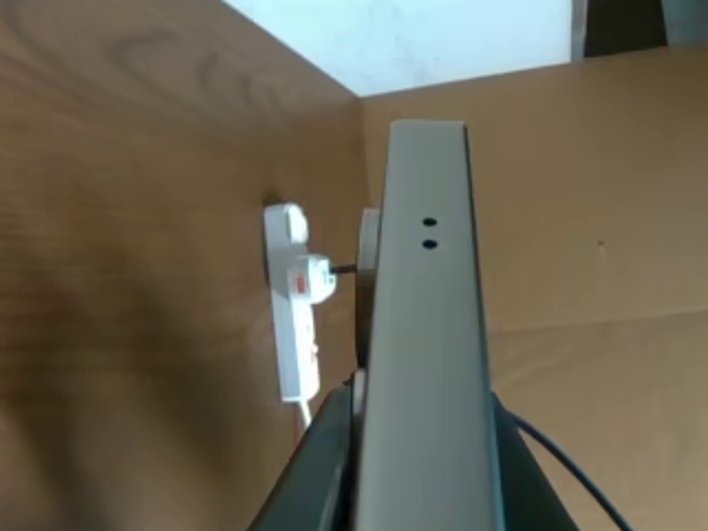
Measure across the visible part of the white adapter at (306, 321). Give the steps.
True size ≈ 20.6 cm
Opposite edges: (294, 205), (314, 395)
Apparent size = √((314 - 294)² + (395 - 205)²) = 191 px
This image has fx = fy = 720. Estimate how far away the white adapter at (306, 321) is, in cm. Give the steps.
Distance = focal length × true size / apparent size = 720 × 20.6 / 191 = 77.7 cm
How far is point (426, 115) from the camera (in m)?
1.196
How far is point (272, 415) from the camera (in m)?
0.718
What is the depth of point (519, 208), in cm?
113.8
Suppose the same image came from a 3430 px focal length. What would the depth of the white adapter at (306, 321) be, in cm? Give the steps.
Distance = focal length × true size / apparent size = 3430 × 20.6 / 191 = 369.9 cm
